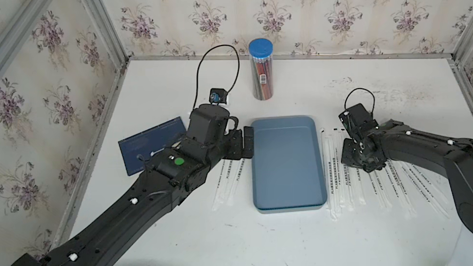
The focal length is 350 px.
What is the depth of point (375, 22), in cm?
118.8
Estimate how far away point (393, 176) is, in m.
0.95
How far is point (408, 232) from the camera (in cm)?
86.8
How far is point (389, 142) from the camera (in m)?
0.67
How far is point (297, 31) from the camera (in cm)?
120.6
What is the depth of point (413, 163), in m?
0.63
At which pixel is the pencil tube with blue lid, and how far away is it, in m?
(261, 50), 0.978 m
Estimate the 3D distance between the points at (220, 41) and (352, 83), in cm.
47.1
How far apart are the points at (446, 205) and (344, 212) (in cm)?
26.8
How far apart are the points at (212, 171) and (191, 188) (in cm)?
39.6
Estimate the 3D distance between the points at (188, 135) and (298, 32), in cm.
69.5
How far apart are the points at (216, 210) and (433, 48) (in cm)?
92.4
